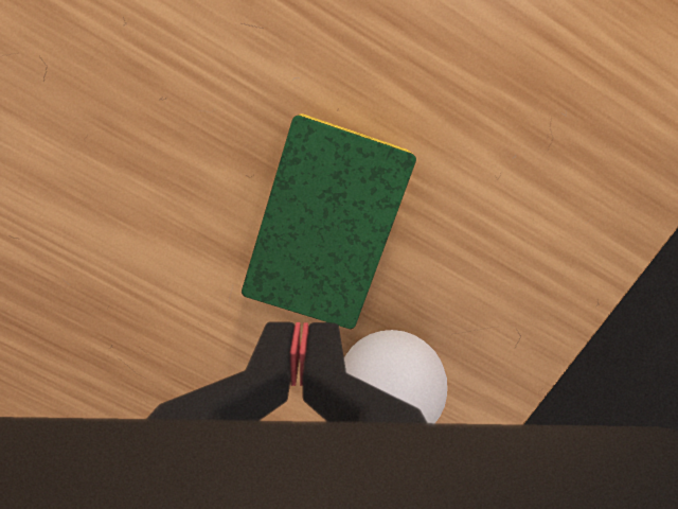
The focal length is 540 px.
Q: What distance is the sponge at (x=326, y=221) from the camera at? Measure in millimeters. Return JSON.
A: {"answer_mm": 271}
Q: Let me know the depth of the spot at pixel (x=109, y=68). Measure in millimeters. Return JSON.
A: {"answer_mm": 276}
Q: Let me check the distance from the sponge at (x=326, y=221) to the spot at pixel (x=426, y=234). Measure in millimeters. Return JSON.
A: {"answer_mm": 62}
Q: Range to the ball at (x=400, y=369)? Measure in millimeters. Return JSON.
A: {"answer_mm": 267}
